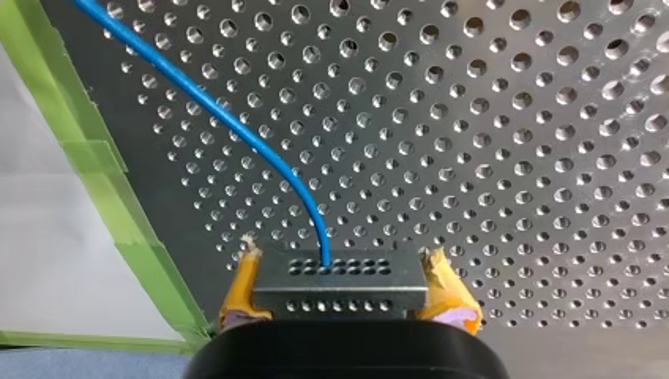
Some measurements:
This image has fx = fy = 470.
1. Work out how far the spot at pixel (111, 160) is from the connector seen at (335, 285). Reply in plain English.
Around 10.1 in.
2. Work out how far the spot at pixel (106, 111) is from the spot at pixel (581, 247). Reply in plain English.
Around 11.8 in.
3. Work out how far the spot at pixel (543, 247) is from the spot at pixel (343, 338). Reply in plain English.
Around 9.3 in.
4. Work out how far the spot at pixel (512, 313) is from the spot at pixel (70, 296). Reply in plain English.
Around 15.4 in.
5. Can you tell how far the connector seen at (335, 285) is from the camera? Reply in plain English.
Looks like 4.7 in.
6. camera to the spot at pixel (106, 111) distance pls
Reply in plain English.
Around 11.7 in.
